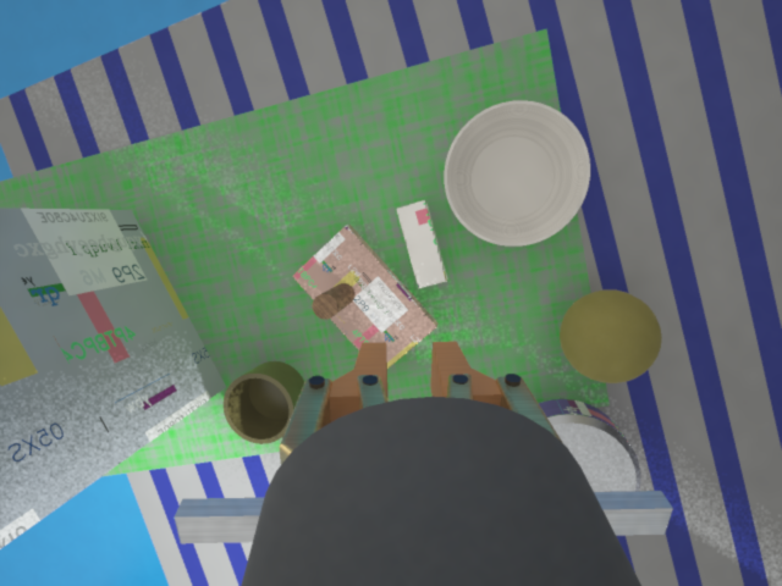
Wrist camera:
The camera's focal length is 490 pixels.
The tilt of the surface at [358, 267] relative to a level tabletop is 0°.
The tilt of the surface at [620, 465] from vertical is 90°.
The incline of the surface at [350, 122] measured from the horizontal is 0°.
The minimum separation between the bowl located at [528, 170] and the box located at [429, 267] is 20 mm.
